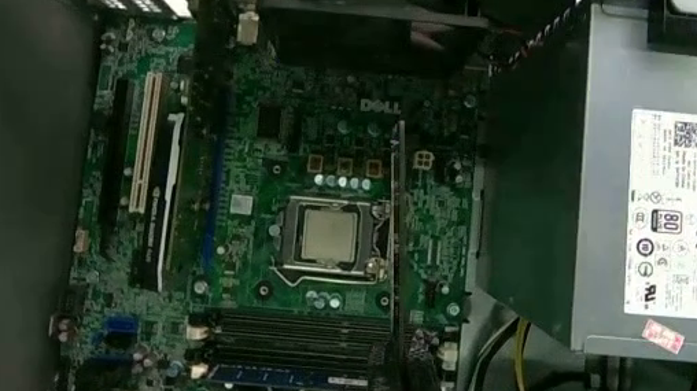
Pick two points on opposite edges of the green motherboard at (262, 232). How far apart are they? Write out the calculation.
True size ≈ 24.3 cm
Edges: (80, 208), (467, 261)
Apparent size = √((467 - 80)² + (261 - 208)²) = 391 px
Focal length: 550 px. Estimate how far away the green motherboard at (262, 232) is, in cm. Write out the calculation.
Distance = focal length · true size / apparent size = 550 · 24.3 / 391 = 34.2 cm
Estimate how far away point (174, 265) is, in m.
0.273
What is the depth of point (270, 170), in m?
0.342
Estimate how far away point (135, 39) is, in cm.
34.6
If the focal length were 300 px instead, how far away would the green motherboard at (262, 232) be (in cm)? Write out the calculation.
Distance = focal length · true size / apparent size = 300 · 24.3 / 391 = 18.6 cm
